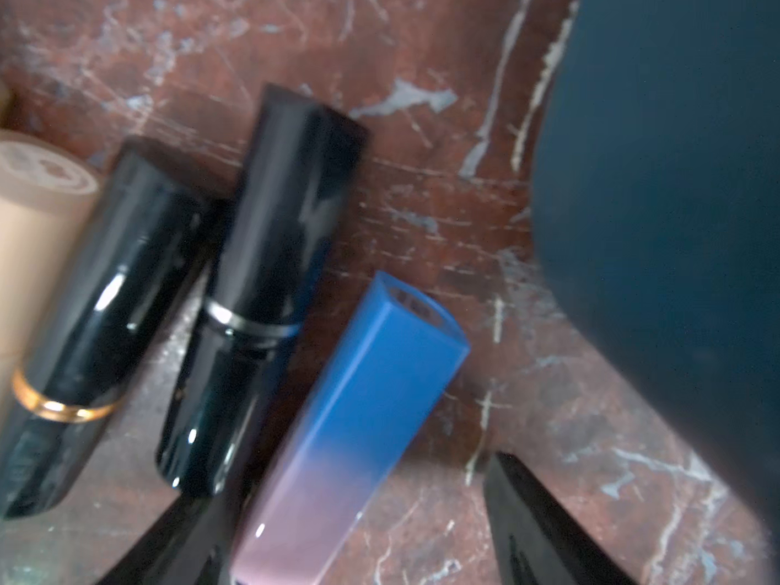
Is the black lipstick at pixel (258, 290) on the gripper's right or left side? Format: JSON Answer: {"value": "left"}
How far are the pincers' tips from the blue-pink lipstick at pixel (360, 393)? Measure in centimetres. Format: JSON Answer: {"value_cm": 3.3}
